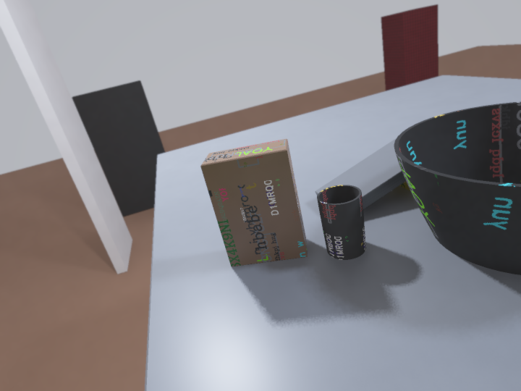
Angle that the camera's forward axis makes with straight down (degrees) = 66
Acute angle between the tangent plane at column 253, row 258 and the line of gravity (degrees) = 0
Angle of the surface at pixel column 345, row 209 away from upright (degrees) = 1
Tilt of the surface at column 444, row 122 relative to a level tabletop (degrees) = 78
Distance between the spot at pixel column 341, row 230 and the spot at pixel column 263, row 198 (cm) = 7
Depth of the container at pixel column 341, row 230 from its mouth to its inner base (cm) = 4
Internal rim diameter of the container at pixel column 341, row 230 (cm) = 3
